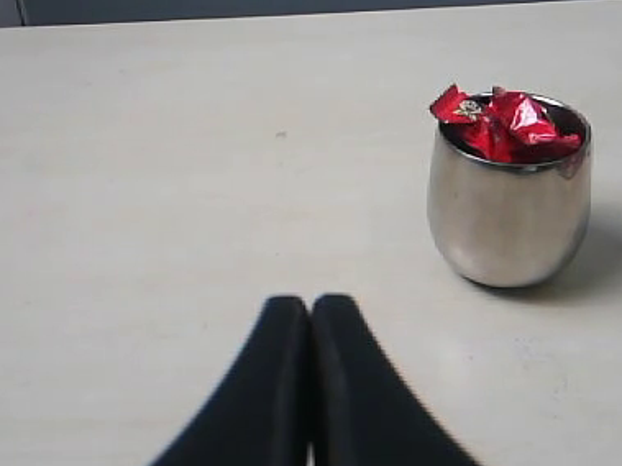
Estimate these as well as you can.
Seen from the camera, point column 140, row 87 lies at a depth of 62 cm.
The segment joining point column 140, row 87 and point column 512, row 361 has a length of 37 cm.
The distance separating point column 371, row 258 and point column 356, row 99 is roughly 19 cm.
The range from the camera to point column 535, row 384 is 37 cm.
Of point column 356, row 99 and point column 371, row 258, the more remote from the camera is point column 356, row 99.
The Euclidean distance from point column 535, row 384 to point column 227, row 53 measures 40 cm.
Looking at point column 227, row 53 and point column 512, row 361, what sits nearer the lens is point column 512, row 361.
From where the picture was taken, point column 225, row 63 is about 65 cm away.
